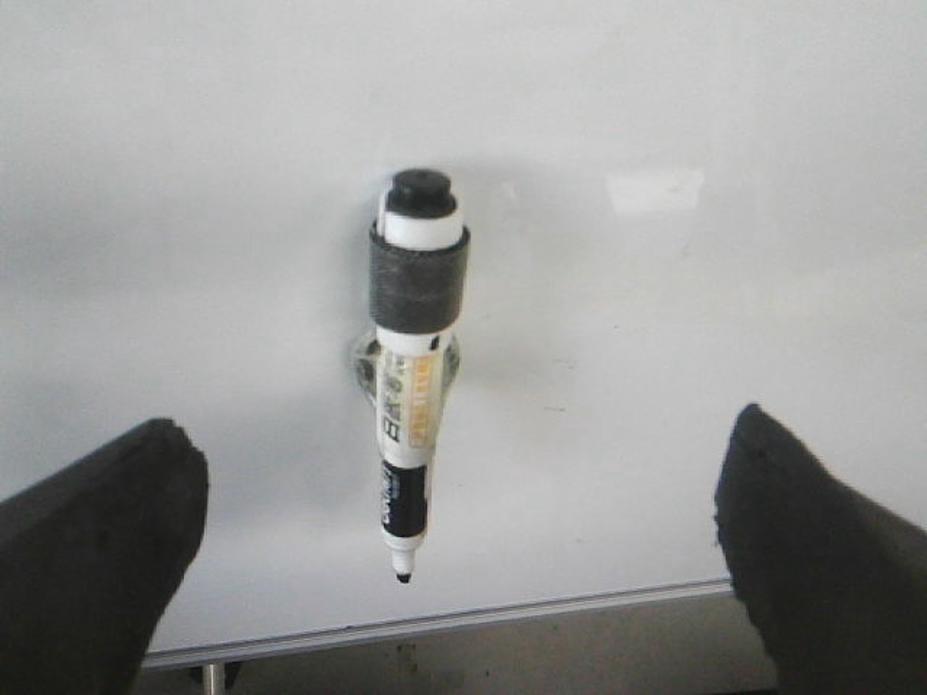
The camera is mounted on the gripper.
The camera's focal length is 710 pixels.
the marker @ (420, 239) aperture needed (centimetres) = 2.1
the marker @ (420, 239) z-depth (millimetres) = 155
